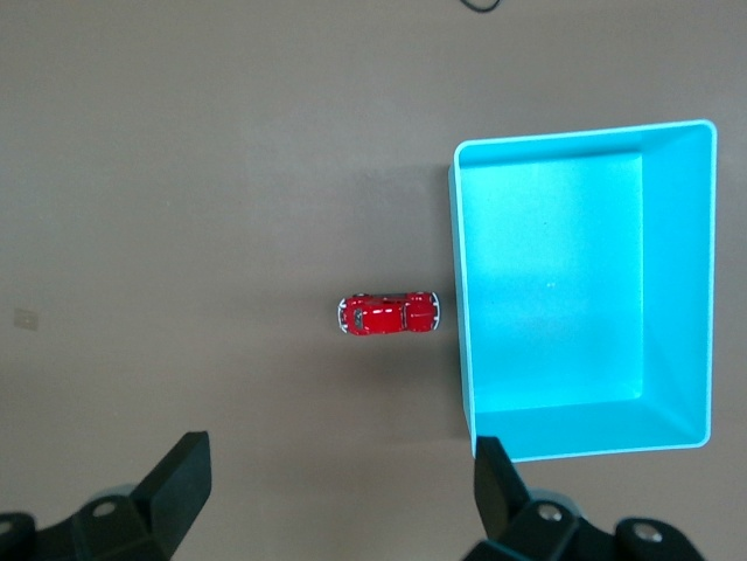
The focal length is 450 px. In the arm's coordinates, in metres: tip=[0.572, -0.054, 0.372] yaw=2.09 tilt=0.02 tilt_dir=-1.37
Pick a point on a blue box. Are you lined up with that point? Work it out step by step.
Blue box: pixel (461, 304)
Spot straight below the gripper: (368, 303)
Error right in the picture ≈ 0.099 m
Error up in the picture ≈ 0.001 m
Picture right, in the arm's axes = (cos(yaw), sin(yaw)) = (cos(2.09), sin(2.09)) = (-0.496, 0.868)
Picture up, in the arm's axes = (-sin(yaw), cos(yaw)) = (-0.868, -0.496)
Move = error right × picture right + error up × picture up = 0.099 × (-0.496, 0.868) + 0.001 × (-0.868, -0.496) = (-0.050, 0.085) m
New position = tip + move = (0.572, -0.054) + (-0.050, 0.085) = (0.522, 0.031) m
Length of the move = √((-0.050)² + 0.085²) = 0.099 m
Lined up (within 0.02 m)? 0.099 ≥ 0.02, so no
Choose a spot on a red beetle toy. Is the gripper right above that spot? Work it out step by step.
Red beetle toy: pixel (388, 313)
Spot straight below the gripper: (368, 303)
Error right in the picture ≈ 0.021 m
Error up in the picture ≈ -0.010 m
Picture right, in the arm's axes = (cos(yaw), sin(yaw)) = (cos(2.09), sin(2.09)) = (-0.496, 0.868)
Picture up, in the arm's axes = (-sin(yaw), cos(yaw)) = (-0.868, -0.496)
Move = error right × picture right + error up × picture up = 0.021 × (-0.496, 0.868) + (-0.010) × (-0.868, -0.496) = (-0.002, 0.023) m
New position = tip + move = (0.572, -0.054) + (-0.002, 0.023) = (0.570, -0.031) m
Length of the move = √((-0.002)² + 0.023²) = 0.023 m
Lined up (within 0.02 m)? 0.023 ≥ 0.02, so no
